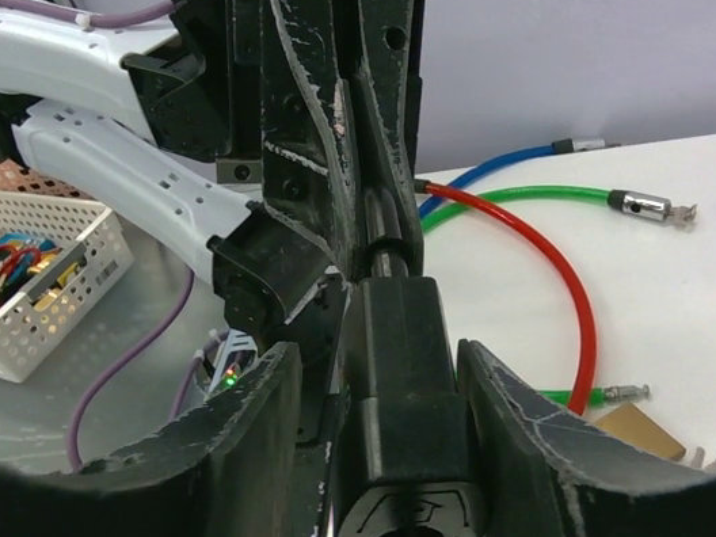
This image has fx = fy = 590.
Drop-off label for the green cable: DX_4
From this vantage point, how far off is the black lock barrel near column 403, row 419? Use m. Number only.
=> 0.101
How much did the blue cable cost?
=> Can't tell from the photo
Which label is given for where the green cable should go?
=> The green cable should go to DX_4.
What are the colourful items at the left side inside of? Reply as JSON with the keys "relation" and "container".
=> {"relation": "in", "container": "white basket with holes"}
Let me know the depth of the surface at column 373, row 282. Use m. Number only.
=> 0.126
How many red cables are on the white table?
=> One
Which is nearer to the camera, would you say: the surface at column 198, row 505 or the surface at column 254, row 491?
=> surface at column 198, row 505
